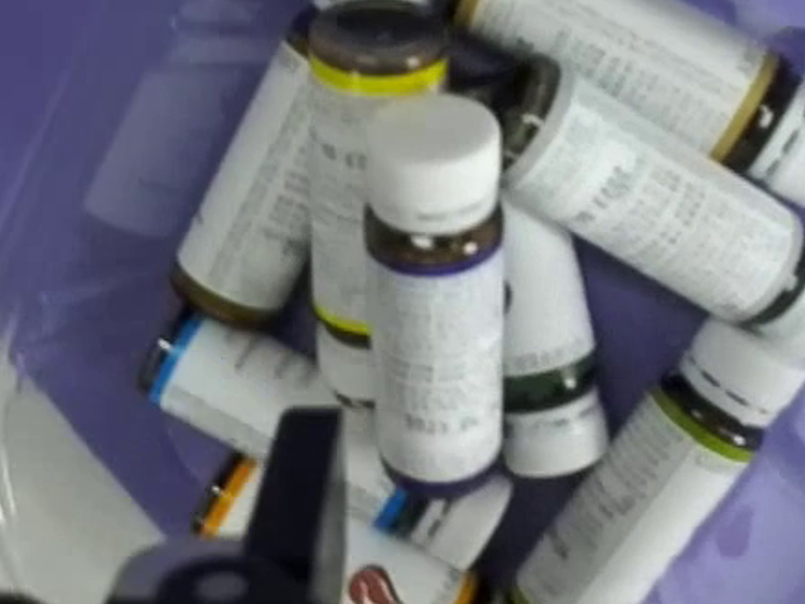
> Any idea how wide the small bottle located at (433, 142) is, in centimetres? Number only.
2.3
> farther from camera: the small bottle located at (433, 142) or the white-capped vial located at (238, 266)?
white-capped vial
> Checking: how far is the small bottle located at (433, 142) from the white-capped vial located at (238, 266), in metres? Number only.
0.066
